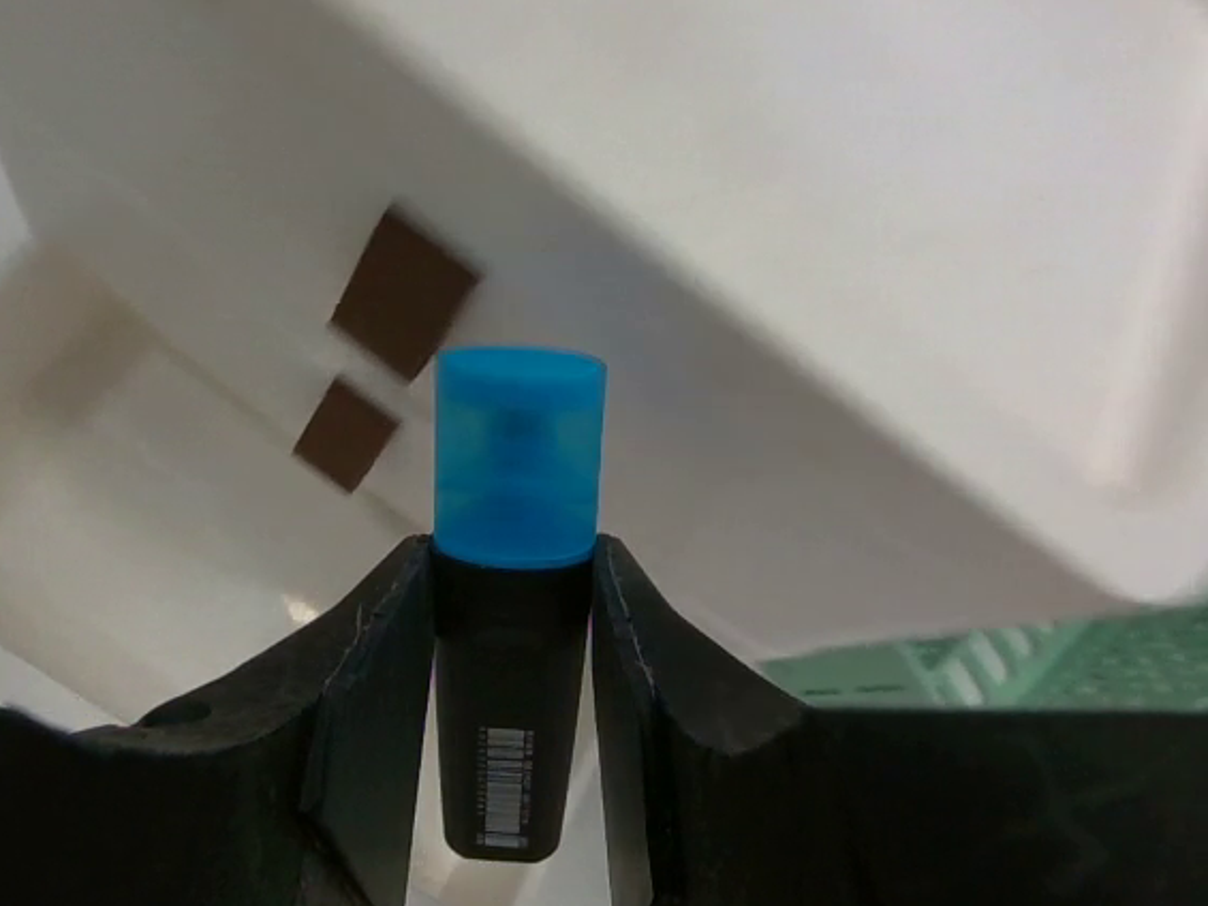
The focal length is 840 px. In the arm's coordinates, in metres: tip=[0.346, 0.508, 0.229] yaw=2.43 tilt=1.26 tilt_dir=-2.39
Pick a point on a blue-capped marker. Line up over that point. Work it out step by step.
Blue-capped marker: pixel (520, 447)
Going straight down, the gripper lands at: (511, 557)
Gap right in the picture ~ -0.008 m
Gap up in the picture ~ 0.008 m
Picture right, in the arm's axes = (cos(yaw), sin(yaw)) = (cos(2.43), sin(2.43)) = (-0.757, 0.653)
Picture up, in the arm's axes = (-sin(yaw), cos(yaw)) = (-0.653, -0.757)
Move = gap right * picture right + gap up * picture up = -0.008 * (-0.757, 0.653) + 0.008 * (-0.653, -0.757) = (0.001, -0.011) m
Target = tip + move = (0.346, 0.508) + (0.001, -0.011) = (0.347, 0.497) m
Distance to move = sqrt(0.001**2 + (-0.011)**2) = 0.011 m
Already lined up (within 0.02 m)? 0.011 < 0.02, so yes
